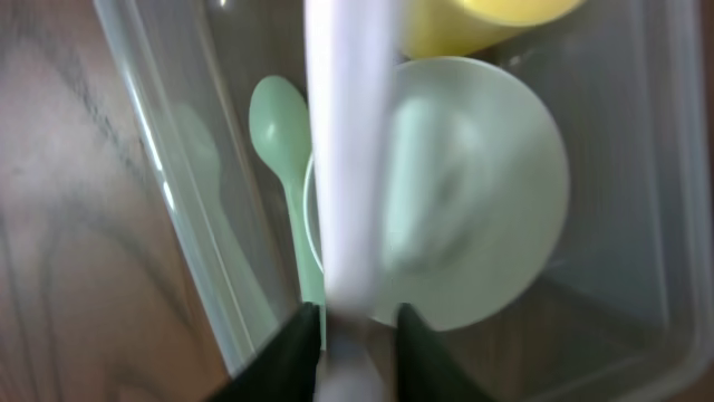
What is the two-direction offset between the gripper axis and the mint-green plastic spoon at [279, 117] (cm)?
3.8 to the left / 3.3 up
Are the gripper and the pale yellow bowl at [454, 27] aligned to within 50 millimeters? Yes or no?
No
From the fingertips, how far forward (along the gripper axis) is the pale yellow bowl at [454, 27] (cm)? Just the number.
7.7
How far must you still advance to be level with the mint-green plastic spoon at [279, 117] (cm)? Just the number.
10.9
